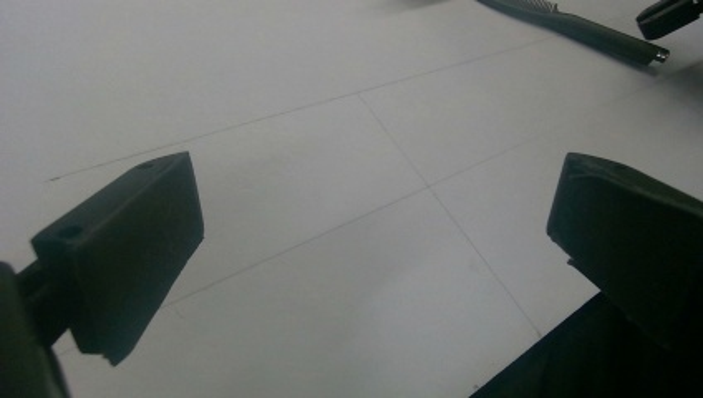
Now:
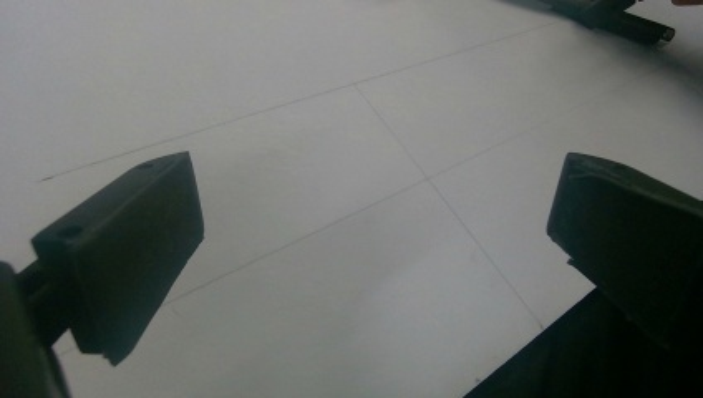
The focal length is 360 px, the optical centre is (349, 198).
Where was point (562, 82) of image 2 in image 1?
[560, 94]
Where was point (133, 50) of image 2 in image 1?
[140, 56]
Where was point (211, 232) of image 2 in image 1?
[212, 235]
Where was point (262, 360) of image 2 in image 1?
[263, 363]
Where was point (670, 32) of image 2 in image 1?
[664, 53]
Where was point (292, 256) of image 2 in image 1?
[294, 260]
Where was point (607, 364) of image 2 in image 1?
[605, 372]
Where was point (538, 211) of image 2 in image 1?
[536, 220]
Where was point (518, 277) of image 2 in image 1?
[516, 285]
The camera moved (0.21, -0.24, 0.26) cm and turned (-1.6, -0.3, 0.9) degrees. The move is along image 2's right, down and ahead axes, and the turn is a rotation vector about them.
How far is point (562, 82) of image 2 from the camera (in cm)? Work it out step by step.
Same point in image 1: (560, 94)
Lens distortion: small
With the camera's turn undone = (560, 94) rotated by (1.6, 0.3, -0.9) degrees = (563, 79)
Parallax in y = 79 − 82 = -3 px, too small to triangulate
Estimated depth ≈ 31.0 cm
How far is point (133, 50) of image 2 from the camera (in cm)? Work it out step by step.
Same point in image 1: (140, 56)
Lens distortion: small
With the camera's turn undone = (140, 56) rotated by (1.6, 0.3, -0.9) degrees = (138, 48)
Parallax in x = 138 − 133 = 5 px, too small to triangulate
Estimated depth ≈ 24.3 cm
